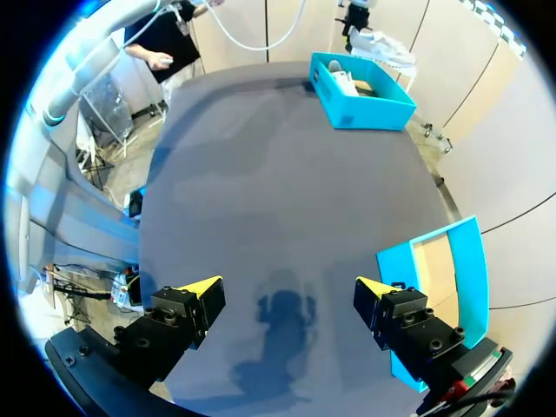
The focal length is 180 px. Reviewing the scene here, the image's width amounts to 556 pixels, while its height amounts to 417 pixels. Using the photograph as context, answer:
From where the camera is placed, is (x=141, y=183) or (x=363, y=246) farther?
(x=141, y=183)

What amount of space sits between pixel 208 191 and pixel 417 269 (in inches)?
20.44

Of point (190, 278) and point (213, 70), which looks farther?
point (213, 70)

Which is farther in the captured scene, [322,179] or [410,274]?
[322,179]

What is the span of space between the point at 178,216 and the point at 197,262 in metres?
0.140

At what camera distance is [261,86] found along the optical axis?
0.630 meters

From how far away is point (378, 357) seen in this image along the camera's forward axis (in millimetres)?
318

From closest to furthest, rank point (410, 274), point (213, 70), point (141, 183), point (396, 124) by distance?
point (410, 274)
point (396, 124)
point (141, 183)
point (213, 70)

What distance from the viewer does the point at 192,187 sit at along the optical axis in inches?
18.09

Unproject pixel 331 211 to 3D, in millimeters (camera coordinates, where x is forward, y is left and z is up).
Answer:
(448, -102, 5)

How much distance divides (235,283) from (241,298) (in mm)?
37

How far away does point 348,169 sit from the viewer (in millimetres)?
493

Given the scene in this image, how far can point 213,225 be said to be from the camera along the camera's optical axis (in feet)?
1.396

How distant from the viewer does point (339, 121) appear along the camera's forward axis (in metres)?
0.513

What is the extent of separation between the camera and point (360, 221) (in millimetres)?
441

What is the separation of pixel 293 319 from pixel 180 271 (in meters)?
0.296

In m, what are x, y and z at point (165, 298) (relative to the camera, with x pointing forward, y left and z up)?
(0.061, 0.056, -0.038)

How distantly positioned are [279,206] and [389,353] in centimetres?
49.6

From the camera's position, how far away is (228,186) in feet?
1.518

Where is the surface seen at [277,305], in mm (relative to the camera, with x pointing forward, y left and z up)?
(369, 28, -203)

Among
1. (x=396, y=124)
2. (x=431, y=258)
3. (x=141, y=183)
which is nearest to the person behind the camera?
(x=431, y=258)

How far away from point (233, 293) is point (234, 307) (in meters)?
0.035

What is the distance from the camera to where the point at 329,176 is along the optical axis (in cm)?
48.2
